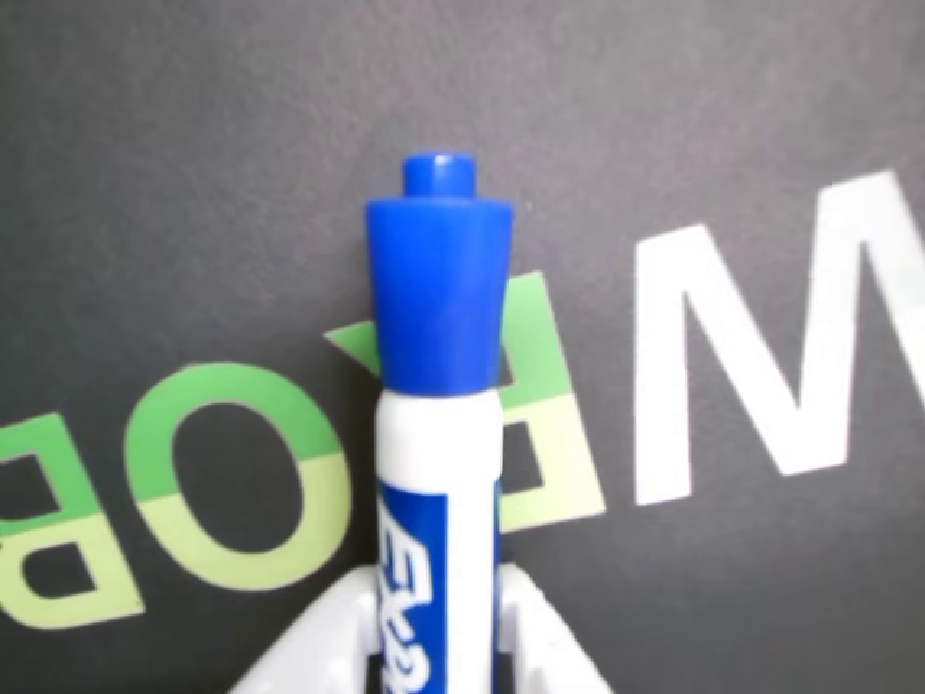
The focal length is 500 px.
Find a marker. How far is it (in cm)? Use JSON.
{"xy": [438, 239], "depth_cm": 5.2}
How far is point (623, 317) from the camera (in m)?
0.07
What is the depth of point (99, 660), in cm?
9.4
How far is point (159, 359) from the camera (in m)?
0.08
